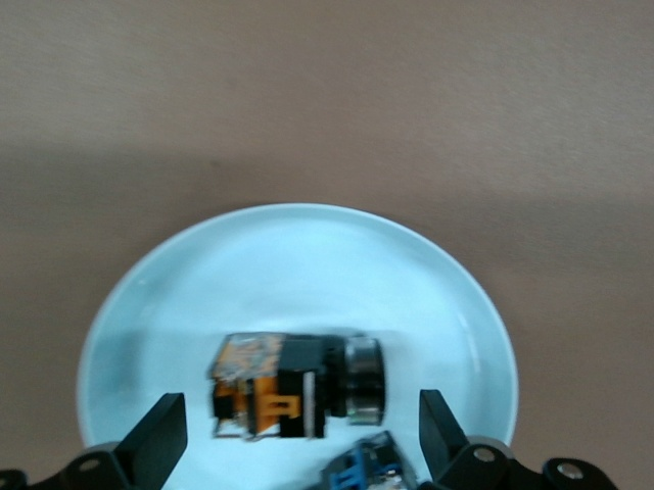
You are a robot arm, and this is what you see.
Question: How far should the fingers shift up or down, in the wrist frame, to be in line with the switch at (290, 385) in centimeters? Just the number. Count up as positive.
Answer: 1.4

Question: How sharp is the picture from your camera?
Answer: Somewhat blurry.

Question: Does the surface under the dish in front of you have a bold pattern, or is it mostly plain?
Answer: It is mostly plain, with no bold pattern.

Question: Find the gripper-frame vertical offset from the pointing axis to the blue plate at (307, 255). Give it in centimeters. Just the number. Use signs: + is up.
Answer: 5.9

Question: How far should the hand move laterally to line up with the switch at (290, 385) in centimeters? Just the number. Positive means right.
Answer: -0.4

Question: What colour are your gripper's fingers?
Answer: Your gripper's fingers are black.

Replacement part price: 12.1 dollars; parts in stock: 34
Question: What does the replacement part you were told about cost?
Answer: The replacement part costs 12.1 dollars.

Question: Find the depth of the switch at (290, 385). Give it in centimeters. Just the number.
Answer: 14.5

